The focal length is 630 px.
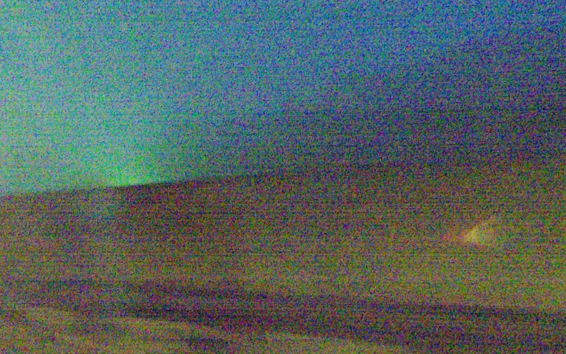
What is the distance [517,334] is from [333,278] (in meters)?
2.23

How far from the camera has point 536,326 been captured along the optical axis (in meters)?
5.41

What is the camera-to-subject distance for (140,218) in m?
8.83

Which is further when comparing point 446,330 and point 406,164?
point 406,164

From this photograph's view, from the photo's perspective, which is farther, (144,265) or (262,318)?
(144,265)

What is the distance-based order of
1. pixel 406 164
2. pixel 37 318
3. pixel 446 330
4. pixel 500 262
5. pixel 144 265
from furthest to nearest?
pixel 37 318
pixel 144 265
pixel 406 164
pixel 500 262
pixel 446 330

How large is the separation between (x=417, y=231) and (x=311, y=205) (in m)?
1.20

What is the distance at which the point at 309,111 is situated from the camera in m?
7.45

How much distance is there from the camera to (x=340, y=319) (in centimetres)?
627

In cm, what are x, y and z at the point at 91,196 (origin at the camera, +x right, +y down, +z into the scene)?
(-288, 27, 926)

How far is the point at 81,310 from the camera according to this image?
7.71 m

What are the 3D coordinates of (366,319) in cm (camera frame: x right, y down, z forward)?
(75, 129, 608)

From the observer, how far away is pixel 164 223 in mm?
8578

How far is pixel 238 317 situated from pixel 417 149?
8.38ft

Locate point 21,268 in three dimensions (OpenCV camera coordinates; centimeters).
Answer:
(-441, 149, 1009)

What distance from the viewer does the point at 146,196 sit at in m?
8.74

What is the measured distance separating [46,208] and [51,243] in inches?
23.2

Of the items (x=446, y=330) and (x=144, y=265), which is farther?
(x=144, y=265)

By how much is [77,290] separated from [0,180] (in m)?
2.46

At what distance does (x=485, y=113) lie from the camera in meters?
6.67

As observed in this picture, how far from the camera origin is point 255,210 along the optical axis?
25.9ft

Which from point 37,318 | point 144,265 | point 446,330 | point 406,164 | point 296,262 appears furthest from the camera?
point 37,318

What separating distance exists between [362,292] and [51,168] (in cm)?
544
